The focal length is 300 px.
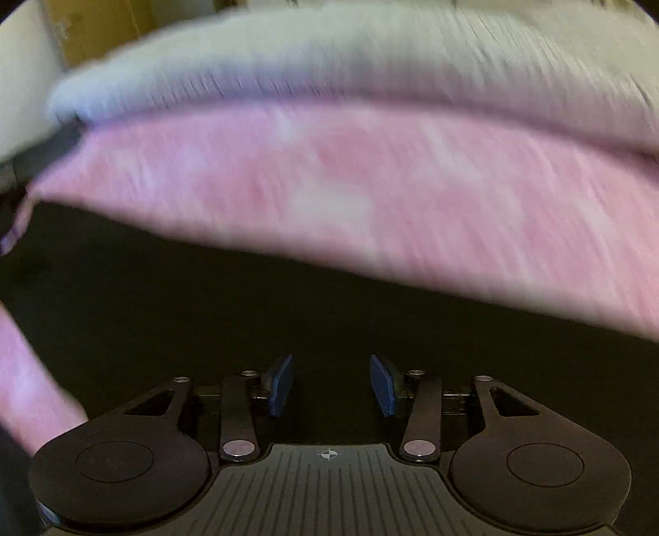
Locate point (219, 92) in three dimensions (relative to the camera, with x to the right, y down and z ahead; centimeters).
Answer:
(-14.4, -27.5, 36.3)

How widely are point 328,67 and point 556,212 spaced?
0.303 m

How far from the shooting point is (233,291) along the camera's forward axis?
19.2 centimetres

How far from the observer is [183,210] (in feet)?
0.813

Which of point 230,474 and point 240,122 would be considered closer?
point 230,474

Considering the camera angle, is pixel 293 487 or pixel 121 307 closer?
pixel 293 487

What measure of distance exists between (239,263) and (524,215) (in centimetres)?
23.0

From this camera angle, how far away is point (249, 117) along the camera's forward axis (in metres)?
0.317

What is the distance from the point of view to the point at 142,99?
0.377m

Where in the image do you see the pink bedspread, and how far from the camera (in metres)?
(412, 190), 0.236 metres

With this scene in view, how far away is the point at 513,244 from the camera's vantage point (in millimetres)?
202

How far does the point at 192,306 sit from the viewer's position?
188mm

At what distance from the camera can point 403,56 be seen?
287 millimetres

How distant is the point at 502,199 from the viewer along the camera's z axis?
8.90 inches

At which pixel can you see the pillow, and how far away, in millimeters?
[371,54], 293 millimeters

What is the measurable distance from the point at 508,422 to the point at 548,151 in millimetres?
345

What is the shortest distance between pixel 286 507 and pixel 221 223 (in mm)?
222

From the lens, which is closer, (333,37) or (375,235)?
(375,235)

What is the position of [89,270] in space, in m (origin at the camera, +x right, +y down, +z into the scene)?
(-0.200, -0.013, 0.216)
